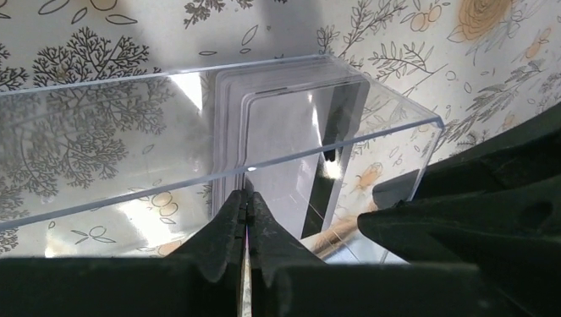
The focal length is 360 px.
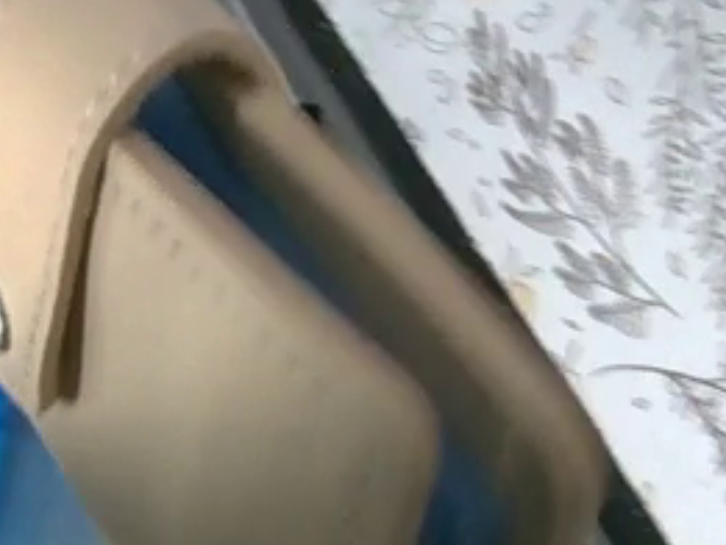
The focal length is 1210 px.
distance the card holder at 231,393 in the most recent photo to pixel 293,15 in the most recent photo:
37.7 cm
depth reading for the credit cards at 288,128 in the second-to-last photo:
13.9 cm
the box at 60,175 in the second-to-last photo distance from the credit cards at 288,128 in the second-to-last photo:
9.0 cm
